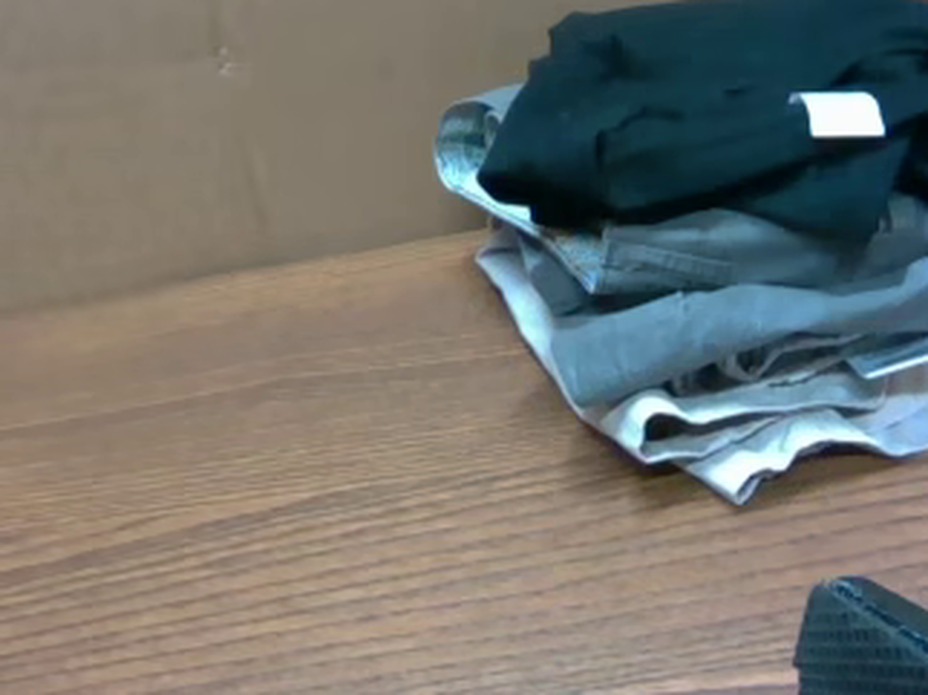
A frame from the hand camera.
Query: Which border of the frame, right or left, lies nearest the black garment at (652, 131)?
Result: right
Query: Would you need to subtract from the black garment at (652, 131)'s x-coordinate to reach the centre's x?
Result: yes
